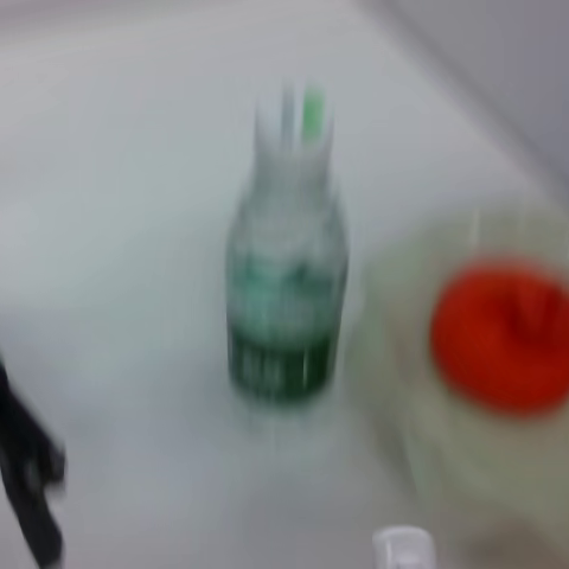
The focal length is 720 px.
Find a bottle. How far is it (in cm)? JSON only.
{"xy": [286, 296], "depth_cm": 32.9}
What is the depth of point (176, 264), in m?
0.462
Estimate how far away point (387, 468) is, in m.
0.370
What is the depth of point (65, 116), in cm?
55.7
